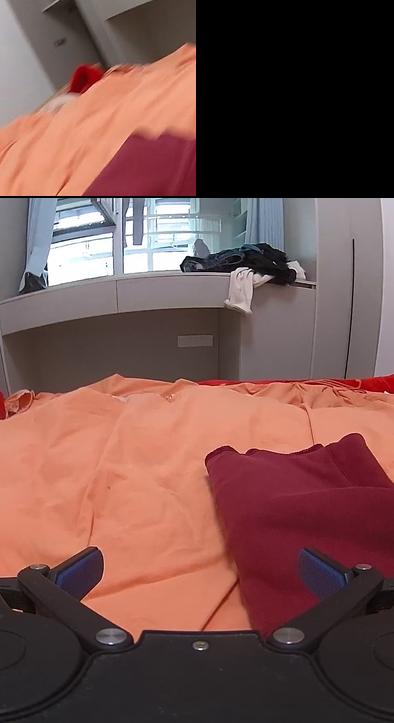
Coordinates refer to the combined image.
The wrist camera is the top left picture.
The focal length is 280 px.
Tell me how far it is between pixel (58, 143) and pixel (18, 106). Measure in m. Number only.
1.42

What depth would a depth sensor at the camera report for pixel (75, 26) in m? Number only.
2.52

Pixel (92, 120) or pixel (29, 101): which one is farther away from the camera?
pixel (29, 101)

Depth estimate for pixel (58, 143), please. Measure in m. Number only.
0.72

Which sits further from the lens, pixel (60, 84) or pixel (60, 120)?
pixel (60, 84)

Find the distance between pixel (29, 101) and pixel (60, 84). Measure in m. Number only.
0.33

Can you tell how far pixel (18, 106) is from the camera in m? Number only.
2.05

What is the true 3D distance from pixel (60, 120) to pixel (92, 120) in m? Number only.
0.19

